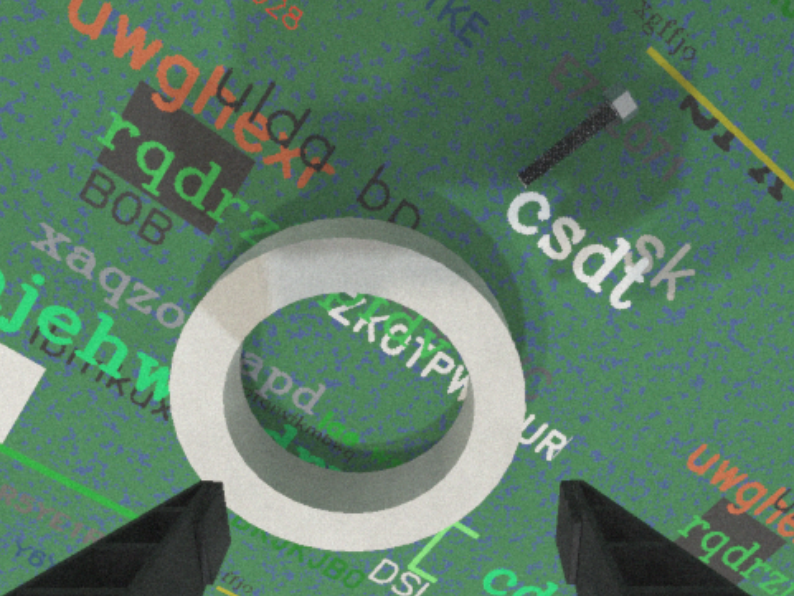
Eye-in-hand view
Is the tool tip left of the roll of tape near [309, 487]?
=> no
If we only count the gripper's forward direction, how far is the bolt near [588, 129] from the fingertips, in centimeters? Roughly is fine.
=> That'd be 7 centimeters.
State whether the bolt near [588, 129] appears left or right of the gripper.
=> Right for the bolt near [588, 129].
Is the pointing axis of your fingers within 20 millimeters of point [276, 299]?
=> no
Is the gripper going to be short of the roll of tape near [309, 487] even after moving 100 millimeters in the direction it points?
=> no
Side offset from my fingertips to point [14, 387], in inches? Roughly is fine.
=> It's 5 inches to the left.
